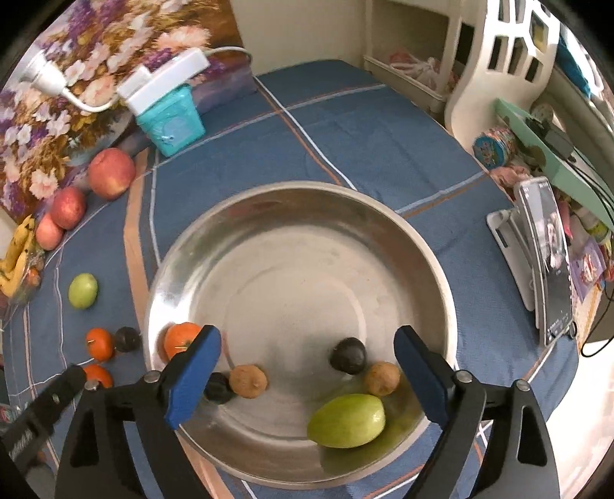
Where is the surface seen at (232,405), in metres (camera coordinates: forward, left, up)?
(0.155, 0.058, -0.112)

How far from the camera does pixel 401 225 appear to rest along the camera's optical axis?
16.2 centimetres

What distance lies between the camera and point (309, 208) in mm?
193

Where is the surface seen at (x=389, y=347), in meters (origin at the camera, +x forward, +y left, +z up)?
(0.163, -0.064, -0.064)

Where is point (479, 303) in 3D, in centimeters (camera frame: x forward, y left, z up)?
(16.5, -15.4, -3.5)

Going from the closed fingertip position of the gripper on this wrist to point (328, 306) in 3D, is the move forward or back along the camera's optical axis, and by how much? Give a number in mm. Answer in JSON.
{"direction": "forward", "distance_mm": 51}

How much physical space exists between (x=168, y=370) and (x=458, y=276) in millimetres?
216

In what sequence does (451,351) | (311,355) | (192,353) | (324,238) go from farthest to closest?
1. (324,238)
2. (311,355)
3. (451,351)
4. (192,353)

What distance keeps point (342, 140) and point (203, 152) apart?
0.577 feet

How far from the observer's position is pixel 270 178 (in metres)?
0.229

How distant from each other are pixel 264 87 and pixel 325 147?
207mm

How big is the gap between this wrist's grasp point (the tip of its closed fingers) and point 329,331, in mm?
50

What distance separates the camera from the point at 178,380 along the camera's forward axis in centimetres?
6.5

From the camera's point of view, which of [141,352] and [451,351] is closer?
[451,351]

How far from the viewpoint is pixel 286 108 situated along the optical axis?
0.920 feet

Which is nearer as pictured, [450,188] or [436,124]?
[450,188]

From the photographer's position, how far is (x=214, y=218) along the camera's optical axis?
18.4 centimetres

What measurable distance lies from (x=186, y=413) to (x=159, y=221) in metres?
0.223

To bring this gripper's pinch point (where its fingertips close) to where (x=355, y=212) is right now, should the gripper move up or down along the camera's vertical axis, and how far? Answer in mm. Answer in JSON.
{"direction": "up", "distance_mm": 77}

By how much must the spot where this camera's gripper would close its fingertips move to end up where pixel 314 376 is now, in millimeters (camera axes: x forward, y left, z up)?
(32, -6, -47)

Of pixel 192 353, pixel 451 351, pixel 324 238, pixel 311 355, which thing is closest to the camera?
pixel 192 353

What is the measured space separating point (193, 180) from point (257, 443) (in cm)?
27.1

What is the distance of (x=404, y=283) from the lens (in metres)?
0.170

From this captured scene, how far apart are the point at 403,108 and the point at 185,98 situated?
301 mm

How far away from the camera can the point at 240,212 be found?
0.190 meters

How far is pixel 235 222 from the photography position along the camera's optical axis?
192 mm
